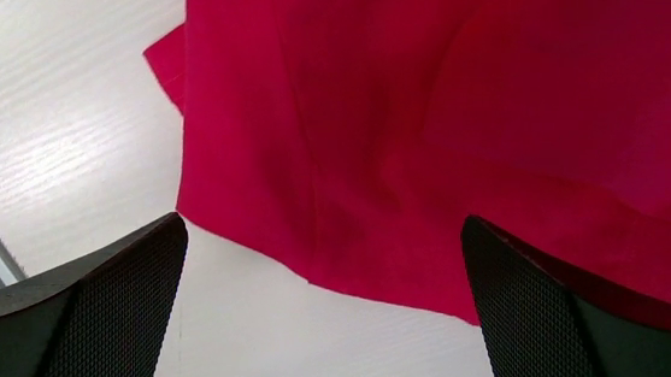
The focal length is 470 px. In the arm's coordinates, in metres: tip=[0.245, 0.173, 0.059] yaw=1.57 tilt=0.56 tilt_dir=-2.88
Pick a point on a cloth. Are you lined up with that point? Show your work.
Cloth: at (404, 57)
Where the gripper would land: (339, 180)
Error right in the picture: about 0.023 m
Error up in the picture: about 0.049 m
Picture right, in the arm's axes = (cos(yaw), sin(yaw)) = (cos(1.57), sin(1.57)) = (0.001, 1.000)
Picture up, in the arm's axes = (-sin(yaw), cos(yaw)) = (-1.000, 0.001)
Move = error right * picture right + error up * picture up = 0.023 * (0.001, 1.000) + 0.049 * (-1.000, 0.001) = (-0.049, 0.023) m
Target = tip + move = (0.245, 0.173) + (-0.049, 0.023) = (0.196, 0.196) m
Distance to move = sqrt((-0.049)^2 + 0.023^2) = 0.054 m
Lined up (within 0.02 m)? 0.054 >= 0.02, so no
